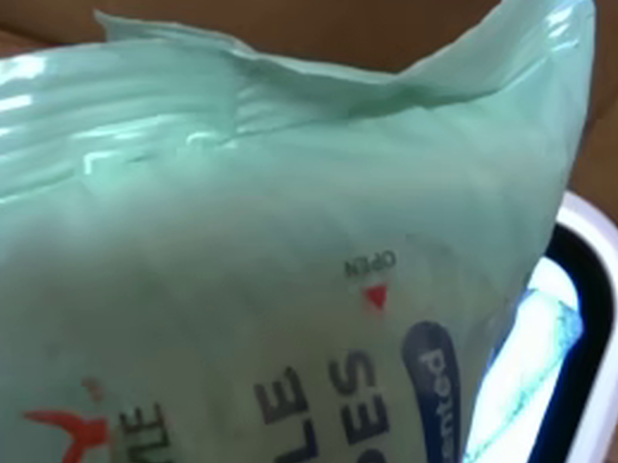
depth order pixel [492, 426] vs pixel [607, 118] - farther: pixel [607, 118]
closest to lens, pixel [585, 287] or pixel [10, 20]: pixel [585, 287]
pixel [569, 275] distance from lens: 0.139 m
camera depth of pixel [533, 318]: 0.138 m
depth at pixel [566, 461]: 0.132 m
